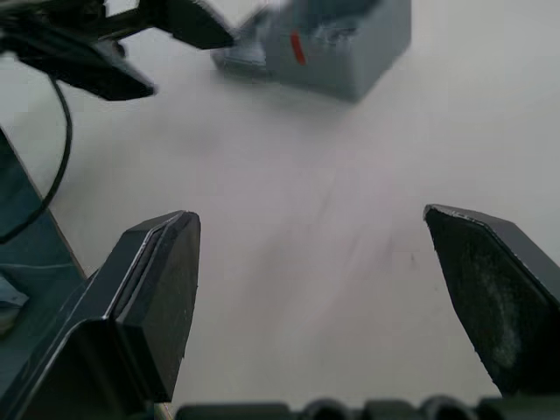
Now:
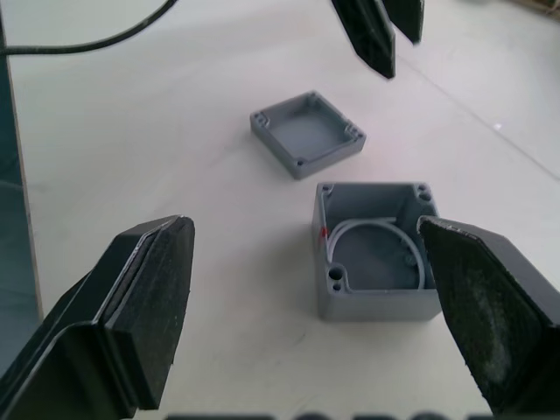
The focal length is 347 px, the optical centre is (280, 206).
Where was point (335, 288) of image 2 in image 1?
moved
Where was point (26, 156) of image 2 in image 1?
[32, 188]
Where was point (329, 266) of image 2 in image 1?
moved
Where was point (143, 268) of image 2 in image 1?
on the gripper
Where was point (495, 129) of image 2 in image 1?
out of view
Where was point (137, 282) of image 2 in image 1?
on the gripper
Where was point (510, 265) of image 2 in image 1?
on the gripper
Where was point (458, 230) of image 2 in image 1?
on the gripper
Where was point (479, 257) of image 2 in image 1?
on the gripper
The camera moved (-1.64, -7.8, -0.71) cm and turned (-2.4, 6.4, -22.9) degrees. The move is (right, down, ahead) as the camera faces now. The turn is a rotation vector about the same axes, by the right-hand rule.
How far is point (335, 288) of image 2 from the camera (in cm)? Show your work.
In image 1: it moved, so can't triangulate
Depth by eye ≈ 17.9 cm
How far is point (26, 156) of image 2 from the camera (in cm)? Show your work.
In image 1: (32, 188)
Lens distortion: small
With the camera's turn undone = (32, 188) rotated by (2.4, -6.4, 22.9) degrees = (0, 58)
Shift in y = 58 − 156 = -98 px
Pixels from centre = 58 − 206 = -148 px
Depth = (focal length × move down − pixels from centre × move ahead) / shift = (347 × (-7.8) − (-148) × (-0.71)) / (-98) = (-2706.6 − 105.08) / (-98) = -2811.68 / (-98) = 28.7 cm
